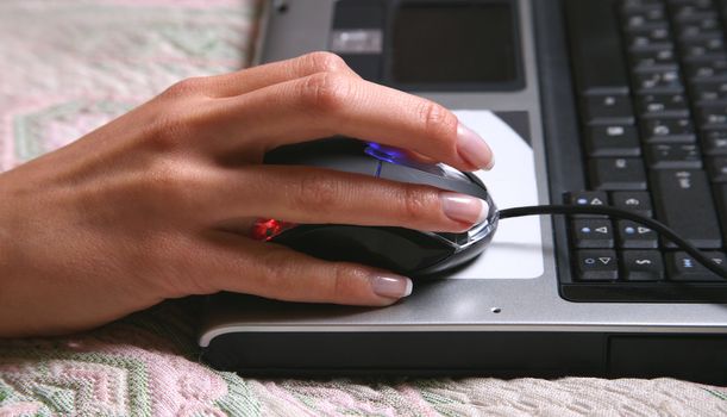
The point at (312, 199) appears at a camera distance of 46.7 centimeters.
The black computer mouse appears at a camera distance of 47.8 centimeters.
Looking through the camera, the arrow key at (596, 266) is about 49.6 centimeters away.
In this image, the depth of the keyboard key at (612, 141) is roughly 55.3 centimeters.
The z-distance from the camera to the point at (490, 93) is 58.2 centimeters.
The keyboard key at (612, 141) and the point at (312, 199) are 14.2 centimeters apart.
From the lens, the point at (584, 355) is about 48.0 centimeters away.
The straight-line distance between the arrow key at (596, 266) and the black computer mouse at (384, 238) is 7.5 centimeters.
